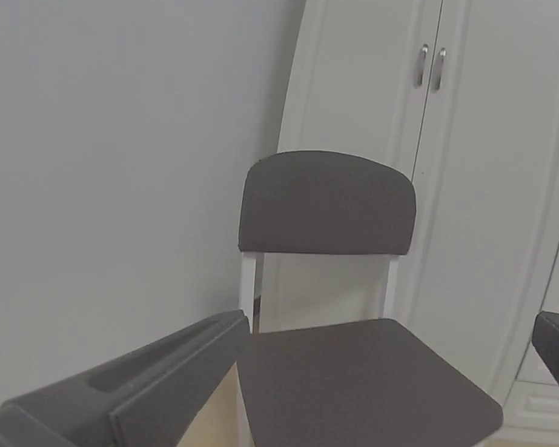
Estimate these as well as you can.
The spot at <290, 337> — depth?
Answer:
25.2 in.
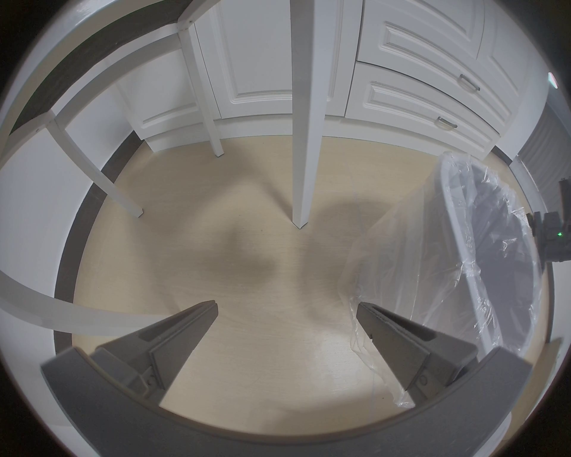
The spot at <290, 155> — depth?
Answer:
17.6 in.
